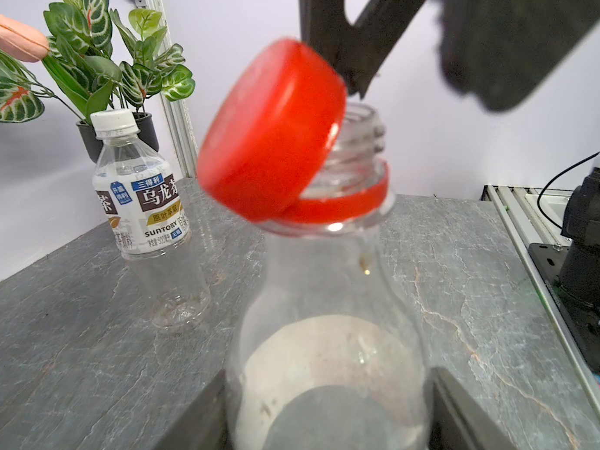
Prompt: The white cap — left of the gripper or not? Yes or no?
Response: Yes

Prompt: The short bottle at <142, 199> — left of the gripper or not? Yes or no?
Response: Yes

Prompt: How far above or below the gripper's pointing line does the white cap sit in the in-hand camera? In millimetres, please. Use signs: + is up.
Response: +46

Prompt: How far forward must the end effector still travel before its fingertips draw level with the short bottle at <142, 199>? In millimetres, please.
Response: 166

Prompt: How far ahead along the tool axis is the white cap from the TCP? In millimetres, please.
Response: 179

